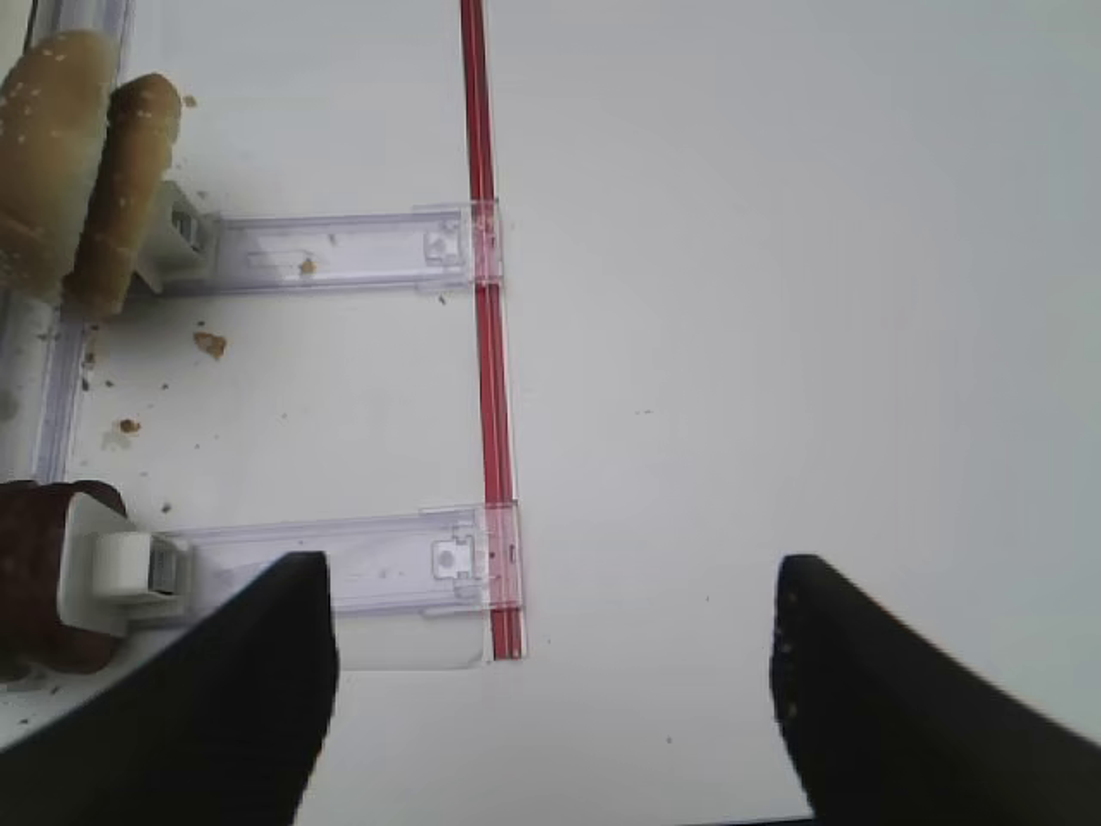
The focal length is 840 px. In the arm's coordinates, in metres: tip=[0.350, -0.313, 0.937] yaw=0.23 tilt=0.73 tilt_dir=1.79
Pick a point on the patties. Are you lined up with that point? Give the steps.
Patties: pixel (35, 577)
Going straight down, the gripper lands at: (543, 665)
Offset right in the picture ≈ -0.147 m
Offset up in the picture ≈ 0.023 m
Picture right, in the arm's axes = (cos(yaw), sin(yaw)) = (cos(0.23), sin(0.23)) = (0.974, 0.228)
Picture up, in the arm's axes = (-sin(yaw), cos(yaw)) = (-0.228, 0.974)
Move = offset right · picture right + offset up · picture up = -0.147 · (0.974, 0.228) + 0.023 · (-0.228, 0.974) = (-0.148, -0.011) m
Target = tip + move = (0.350, -0.313) + (-0.148, -0.011) = (0.202, -0.324) m
Distance to move = √((-0.148)² + (-0.011)²) = 0.148 m
Lined up (within 0.02 m)? 0.148 ≥ 0.02, so no
